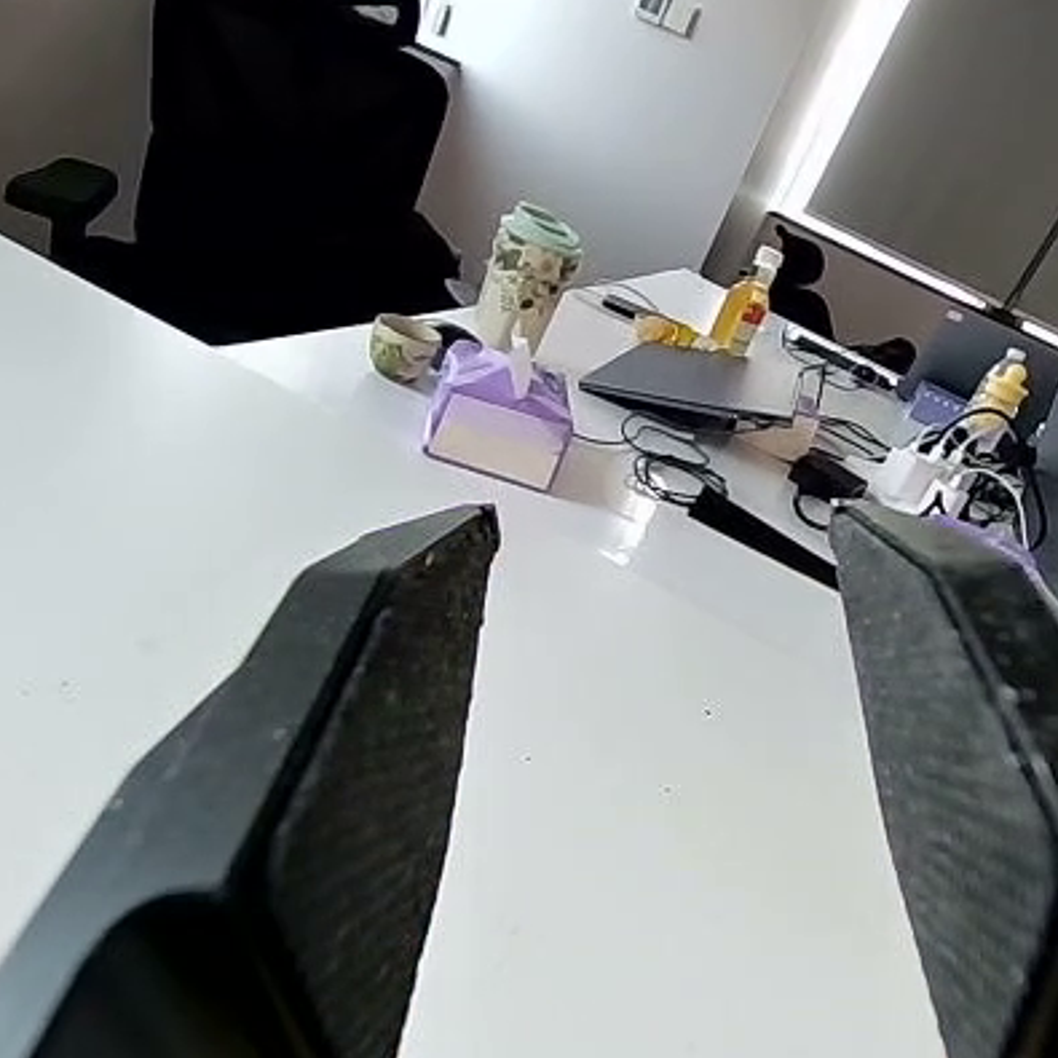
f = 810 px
<question>Horizontal direction for moving the tissue box at (504, 432) to the laptop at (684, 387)? (left/right)</question>
<answer>right</answer>
<question>Is the tissue box at (504, 432) too wide for a 0.19 metres grip? True or false?</question>
<answer>false</answer>
<question>camera-relative depth of the tissue box at (504, 432) versus the laptop: farther or closer?</question>
<answer>closer</answer>
